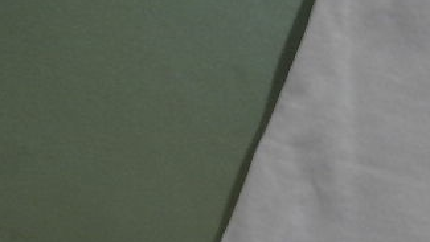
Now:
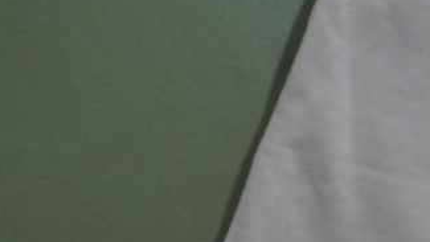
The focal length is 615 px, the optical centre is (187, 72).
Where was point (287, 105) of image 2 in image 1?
[288, 103]
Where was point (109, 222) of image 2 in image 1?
[107, 223]
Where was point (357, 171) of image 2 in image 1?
[359, 170]
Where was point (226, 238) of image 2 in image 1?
[226, 239]
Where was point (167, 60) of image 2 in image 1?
[166, 58]
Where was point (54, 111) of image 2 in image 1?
[52, 110]
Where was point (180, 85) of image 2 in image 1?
[179, 83]
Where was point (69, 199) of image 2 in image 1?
[67, 199]
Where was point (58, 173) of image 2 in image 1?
[56, 173]
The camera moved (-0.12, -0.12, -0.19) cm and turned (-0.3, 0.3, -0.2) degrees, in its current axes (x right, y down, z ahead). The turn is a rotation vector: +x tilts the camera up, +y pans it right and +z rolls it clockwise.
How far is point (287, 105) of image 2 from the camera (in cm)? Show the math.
Same point in image 1: (288, 103)
Lens distortion: small
Corrected for the turn = (288, 103) rotated by (0.3, -0.3, 0.2) degrees = (285, 100)
Parallax in y = 100 - 105 = -5 px, too small to triangulate
Depth by eye ~ 15.7 cm
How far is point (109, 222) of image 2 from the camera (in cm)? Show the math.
Same point in image 1: (107, 223)
Lens distortion: small
Corrected for the turn = (107, 223) rotated by (0.3, -0.3, 0.2) degrees = (103, 219)
Parallax in x = 103 - 109 = -6 px, too small to triangulate
Depth by eye ~ 15.5 cm
